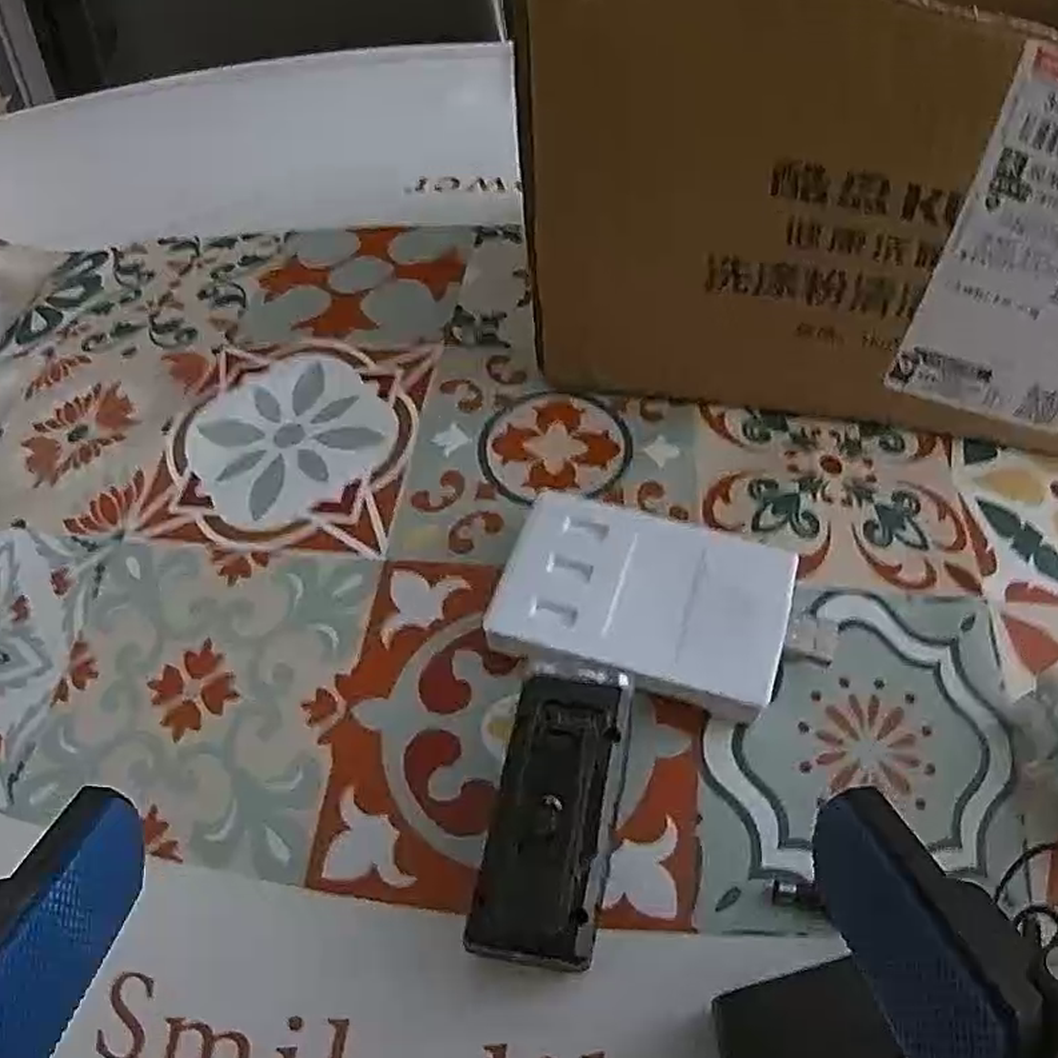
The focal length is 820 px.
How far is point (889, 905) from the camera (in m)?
0.084
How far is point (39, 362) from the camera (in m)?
0.332
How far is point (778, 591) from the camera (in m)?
0.206
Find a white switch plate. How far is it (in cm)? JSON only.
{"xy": [683, 610], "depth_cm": 20.7}
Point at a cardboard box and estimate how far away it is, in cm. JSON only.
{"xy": [838, 164], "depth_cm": 18.7}
